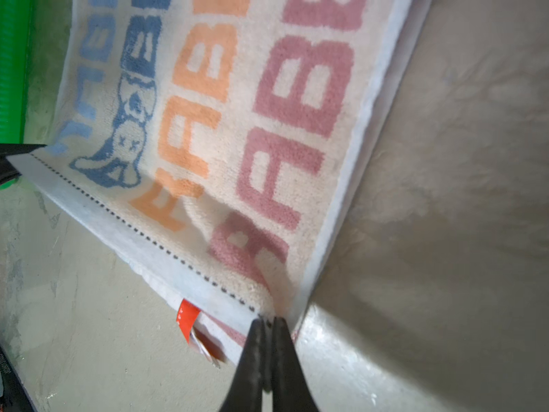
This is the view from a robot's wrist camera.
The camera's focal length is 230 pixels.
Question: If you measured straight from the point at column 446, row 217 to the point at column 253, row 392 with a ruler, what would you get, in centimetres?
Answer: About 8.8 centimetres.

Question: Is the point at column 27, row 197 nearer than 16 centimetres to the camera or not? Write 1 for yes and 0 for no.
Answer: 0

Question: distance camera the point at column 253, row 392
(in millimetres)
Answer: About 61 millimetres.

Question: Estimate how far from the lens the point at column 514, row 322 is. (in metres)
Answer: About 0.083 metres.

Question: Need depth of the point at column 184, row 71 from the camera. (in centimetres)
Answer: About 13.1 centimetres.

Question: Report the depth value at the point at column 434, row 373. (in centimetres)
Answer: About 9.5 centimetres.

